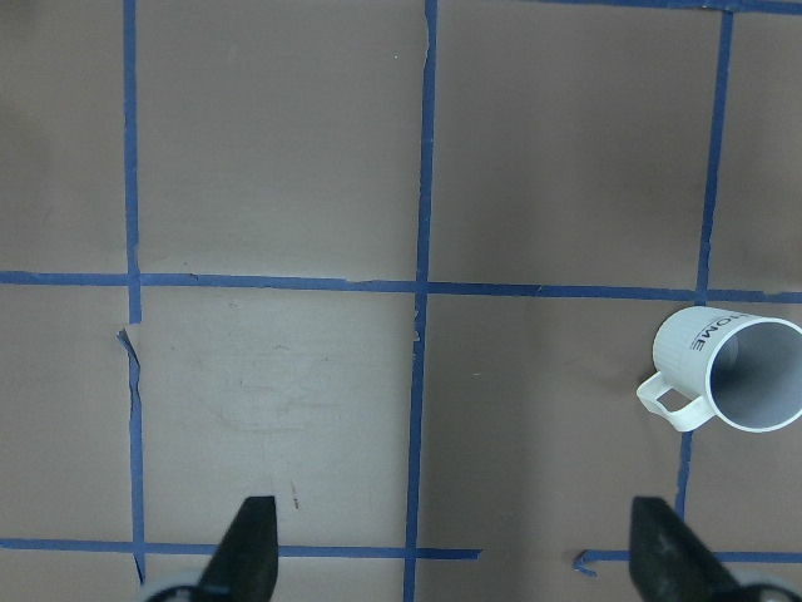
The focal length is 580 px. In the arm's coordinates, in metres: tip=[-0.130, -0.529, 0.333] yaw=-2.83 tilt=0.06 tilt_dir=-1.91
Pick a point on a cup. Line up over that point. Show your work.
Cup: pixel (733, 363)
Going straight down, the gripper lands at: (409, 343)
Gap right in the picture ≈ 0.279 m
Gap up in the picture ≈ -0.024 m
Picture right, in the arm's axes = (cos(yaw), sin(yaw)) = (cos(-2.83), sin(-2.83)) = (-0.952, -0.307)
Picture up, in the arm's axes = (-sin(yaw), cos(yaw)) = (0.307, -0.952)
Move = gap right × picture right + gap up × picture up = 0.279 × (-0.952, -0.307) + (-0.024) × (0.307, -0.952) = (-0.273, -0.063) m
New position = tip + move = (-0.130, -0.529) + (-0.273, -0.063) = (-0.403, -0.592) m
Length of the move = √((-0.273)² + (-0.063)²) = 0.280 m
Lined up before moving (within 0.02 m)? 0.280 ≥ 0.02, so no
